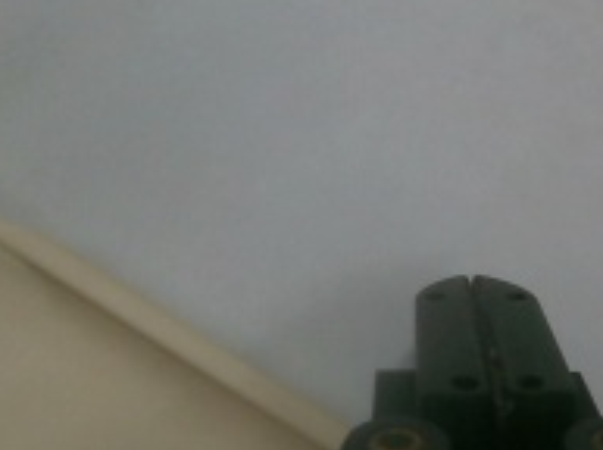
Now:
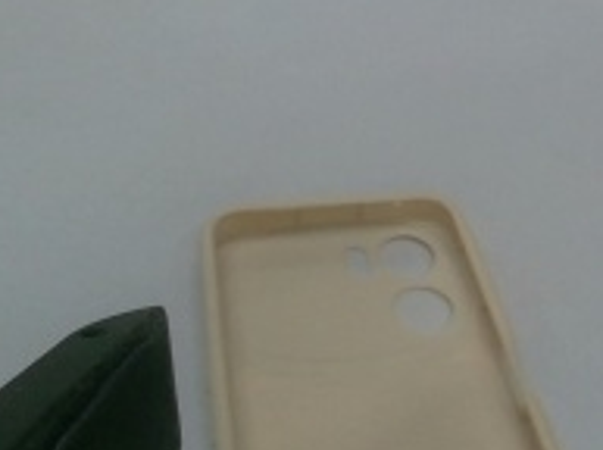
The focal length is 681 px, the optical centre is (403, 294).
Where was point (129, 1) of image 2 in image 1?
out of view
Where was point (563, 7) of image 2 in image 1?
out of view
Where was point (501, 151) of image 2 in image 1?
out of view
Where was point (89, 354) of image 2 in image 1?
on the gripper
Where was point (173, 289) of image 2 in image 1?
out of view
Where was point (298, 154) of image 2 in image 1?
out of view
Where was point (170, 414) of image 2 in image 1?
on the gripper
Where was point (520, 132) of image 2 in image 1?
out of view
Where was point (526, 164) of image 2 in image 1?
out of view
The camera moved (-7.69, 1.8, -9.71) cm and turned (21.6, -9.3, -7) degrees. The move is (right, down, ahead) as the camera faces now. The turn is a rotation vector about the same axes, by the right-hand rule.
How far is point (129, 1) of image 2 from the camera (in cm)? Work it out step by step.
In image 1: out of view, so can't triangulate
Estimated depth ≈ 28.7 cm
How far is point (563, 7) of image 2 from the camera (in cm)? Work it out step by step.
In image 1: out of view, so can't triangulate
Estimated depth ≈ 34.0 cm
